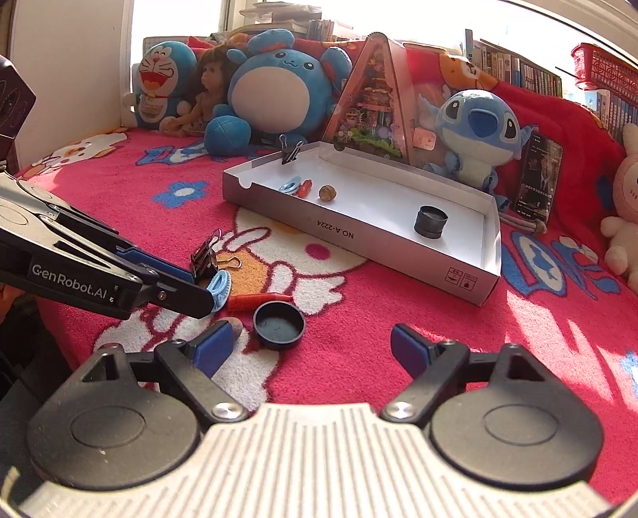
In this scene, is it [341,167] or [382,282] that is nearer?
[382,282]

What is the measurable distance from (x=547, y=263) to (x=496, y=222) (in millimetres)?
98

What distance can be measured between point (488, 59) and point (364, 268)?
0.548 m

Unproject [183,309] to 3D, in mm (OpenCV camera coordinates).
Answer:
(-75, 31, 154)

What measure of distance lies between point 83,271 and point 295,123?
1.579ft

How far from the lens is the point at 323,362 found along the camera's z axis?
0.177 metres

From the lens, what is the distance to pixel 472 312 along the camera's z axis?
0.222m

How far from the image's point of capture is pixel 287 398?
0.498 feet

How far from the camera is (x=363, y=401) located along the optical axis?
6.11 inches

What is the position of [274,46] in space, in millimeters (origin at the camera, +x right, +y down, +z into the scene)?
(-79, -391, 458)

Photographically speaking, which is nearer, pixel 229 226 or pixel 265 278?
pixel 265 278

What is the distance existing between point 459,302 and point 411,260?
0.057 meters

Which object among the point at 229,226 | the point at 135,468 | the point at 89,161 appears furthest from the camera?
the point at 89,161

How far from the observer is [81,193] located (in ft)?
1.068

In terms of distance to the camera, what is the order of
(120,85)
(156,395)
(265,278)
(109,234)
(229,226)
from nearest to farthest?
(156,395) → (109,234) → (265,278) → (229,226) → (120,85)

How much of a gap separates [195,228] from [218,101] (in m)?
0.415

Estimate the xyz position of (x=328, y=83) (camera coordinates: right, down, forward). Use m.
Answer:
(0.024, -0.316, 0.485)

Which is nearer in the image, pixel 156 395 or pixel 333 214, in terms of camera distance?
pixel 156 395

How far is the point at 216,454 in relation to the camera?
4.2 centimetres

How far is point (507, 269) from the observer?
28.2cm

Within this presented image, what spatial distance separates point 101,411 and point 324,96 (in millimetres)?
547

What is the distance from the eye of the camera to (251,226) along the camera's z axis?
0.292m

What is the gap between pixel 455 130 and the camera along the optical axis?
394 mm
